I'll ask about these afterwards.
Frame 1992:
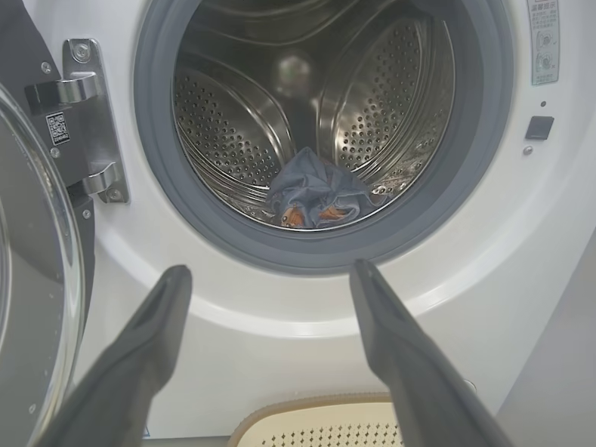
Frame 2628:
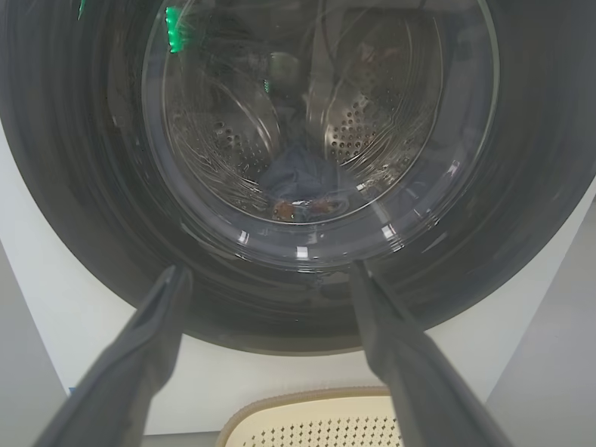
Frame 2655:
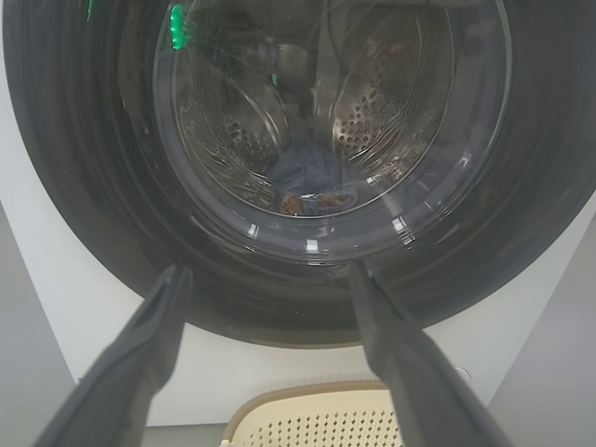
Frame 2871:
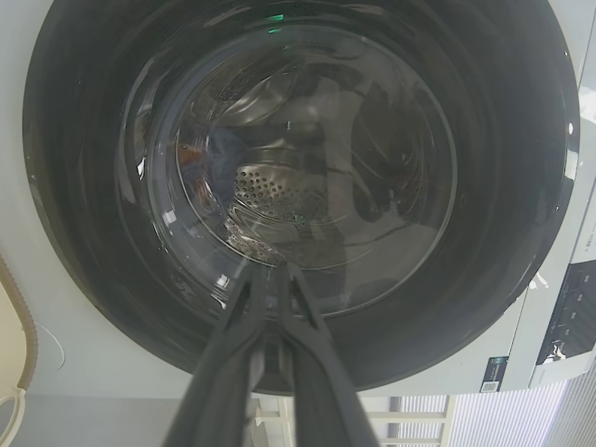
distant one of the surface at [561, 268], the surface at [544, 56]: the surface at [561, 268]
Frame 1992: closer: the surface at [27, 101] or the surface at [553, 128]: the surface at [27, 101]
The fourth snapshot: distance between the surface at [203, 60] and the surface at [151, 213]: 166 millimetres
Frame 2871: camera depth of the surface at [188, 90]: 344 millimetres
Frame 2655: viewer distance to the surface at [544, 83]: 319 millimetres
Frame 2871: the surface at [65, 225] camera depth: 363 millimetres
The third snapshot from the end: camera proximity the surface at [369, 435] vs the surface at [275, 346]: the surface at [275, 346]
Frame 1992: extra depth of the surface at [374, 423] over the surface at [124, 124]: 168 millimetres
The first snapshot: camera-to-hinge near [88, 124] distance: 300 millimetres
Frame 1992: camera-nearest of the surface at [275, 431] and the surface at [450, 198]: the surface at [450, 198]
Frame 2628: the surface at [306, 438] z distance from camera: 494 millimetres
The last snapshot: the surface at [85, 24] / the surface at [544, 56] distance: 372 millimetres
